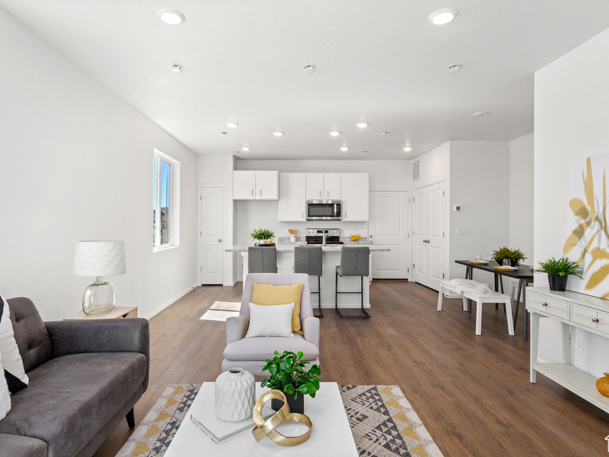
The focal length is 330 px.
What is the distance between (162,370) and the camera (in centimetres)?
286

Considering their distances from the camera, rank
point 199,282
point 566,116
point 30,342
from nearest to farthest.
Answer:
1. point 30,342
2. point 566,116
3. point 199,282

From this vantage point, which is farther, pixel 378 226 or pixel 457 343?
pixel 378 226

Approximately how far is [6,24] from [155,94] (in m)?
1.43

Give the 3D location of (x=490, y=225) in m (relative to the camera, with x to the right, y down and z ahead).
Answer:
(3.11, -0.05, 5.74)

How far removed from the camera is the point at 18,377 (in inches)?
61.4

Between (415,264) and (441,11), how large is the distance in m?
5.62

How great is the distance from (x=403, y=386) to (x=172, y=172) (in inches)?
189

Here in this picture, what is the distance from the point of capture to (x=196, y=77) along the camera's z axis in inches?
123

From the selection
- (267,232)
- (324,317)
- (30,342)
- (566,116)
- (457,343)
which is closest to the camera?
(30,342)

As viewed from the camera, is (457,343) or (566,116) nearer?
(566,116)

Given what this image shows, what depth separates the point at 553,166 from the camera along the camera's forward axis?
116 inches

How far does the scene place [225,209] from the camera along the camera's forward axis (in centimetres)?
666

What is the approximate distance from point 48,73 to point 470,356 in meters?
4.44

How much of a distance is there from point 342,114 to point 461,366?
3.12m

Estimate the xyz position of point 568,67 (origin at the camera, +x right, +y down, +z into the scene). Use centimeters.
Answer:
(213, -131, 280)

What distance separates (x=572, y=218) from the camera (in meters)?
2.75

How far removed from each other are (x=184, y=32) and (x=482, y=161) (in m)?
5.10

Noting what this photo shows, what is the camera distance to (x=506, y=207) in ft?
18.9

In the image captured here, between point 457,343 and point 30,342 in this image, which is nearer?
point 30,342

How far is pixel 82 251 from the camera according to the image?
2.38 m

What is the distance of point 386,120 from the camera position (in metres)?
4.58

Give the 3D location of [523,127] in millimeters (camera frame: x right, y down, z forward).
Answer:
(3129, -1453, 4924)
